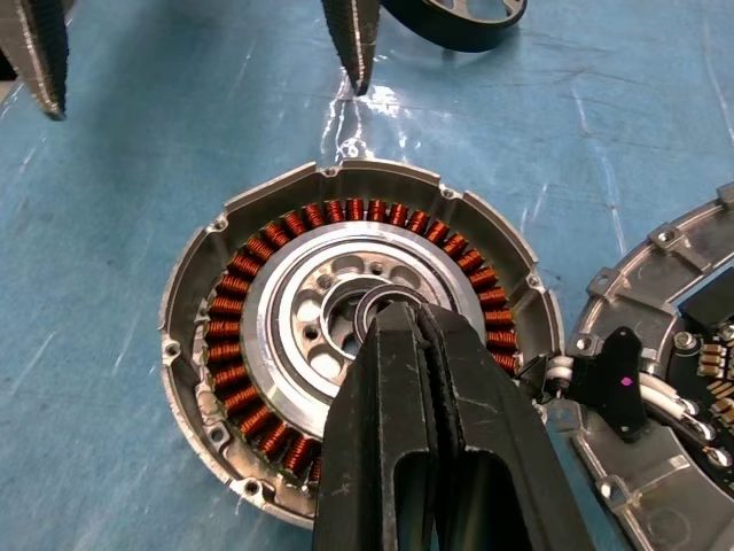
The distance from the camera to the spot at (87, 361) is 5.2 in.
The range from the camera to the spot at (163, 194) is 6.4 in.
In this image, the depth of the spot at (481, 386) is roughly 2.7 in.
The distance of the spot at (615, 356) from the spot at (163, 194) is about 5.9 in.
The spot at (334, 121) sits 7.4 in from the camera.
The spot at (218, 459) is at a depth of 3.6 in.
